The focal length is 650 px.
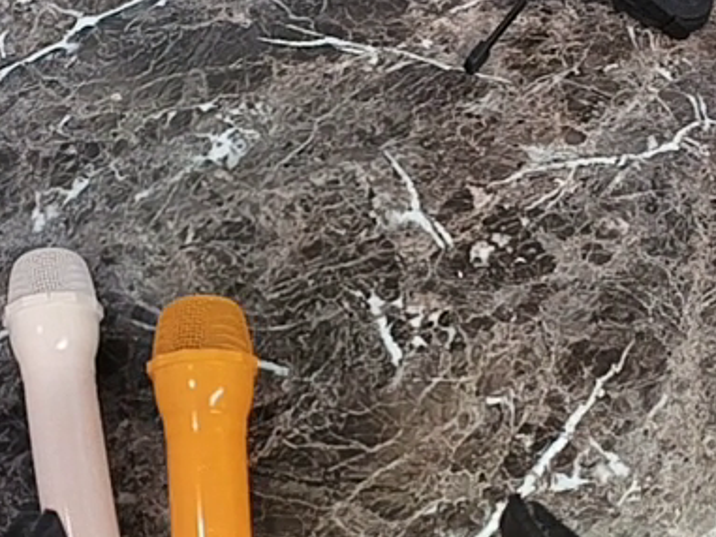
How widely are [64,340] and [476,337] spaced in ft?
0.66

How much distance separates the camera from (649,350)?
33.1 centimetres

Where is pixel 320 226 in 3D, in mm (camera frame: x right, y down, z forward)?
(-20, -23, 351)

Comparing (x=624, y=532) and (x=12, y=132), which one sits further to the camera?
(x=12, y=132)

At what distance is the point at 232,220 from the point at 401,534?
0.612 feet

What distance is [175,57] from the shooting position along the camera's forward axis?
40.1 centimetres

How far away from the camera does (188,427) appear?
0.849 ft

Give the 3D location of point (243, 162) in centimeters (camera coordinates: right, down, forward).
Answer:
(-6.6, -6.1, 36.6)

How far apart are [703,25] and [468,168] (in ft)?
0.91

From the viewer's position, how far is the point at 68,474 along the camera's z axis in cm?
24.8

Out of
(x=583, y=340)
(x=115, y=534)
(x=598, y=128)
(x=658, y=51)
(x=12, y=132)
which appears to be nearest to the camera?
(x=115, y=534)

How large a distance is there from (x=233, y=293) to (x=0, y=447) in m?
0.14

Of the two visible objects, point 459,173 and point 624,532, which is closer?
point 624,532

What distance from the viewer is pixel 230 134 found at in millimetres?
374

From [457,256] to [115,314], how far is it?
7.25 inches

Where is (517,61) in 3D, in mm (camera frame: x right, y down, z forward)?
(113, -140, 421)

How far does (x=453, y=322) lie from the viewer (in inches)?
13.03

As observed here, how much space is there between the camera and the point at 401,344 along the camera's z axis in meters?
0.32

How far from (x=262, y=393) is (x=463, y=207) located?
153mm

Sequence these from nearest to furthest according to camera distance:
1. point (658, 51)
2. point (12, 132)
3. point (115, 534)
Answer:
point (115, 534)
point (12, 132)
point (658, 51)

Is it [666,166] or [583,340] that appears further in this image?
[666,166]

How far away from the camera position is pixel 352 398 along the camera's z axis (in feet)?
1.01

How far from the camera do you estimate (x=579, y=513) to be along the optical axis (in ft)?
0.95
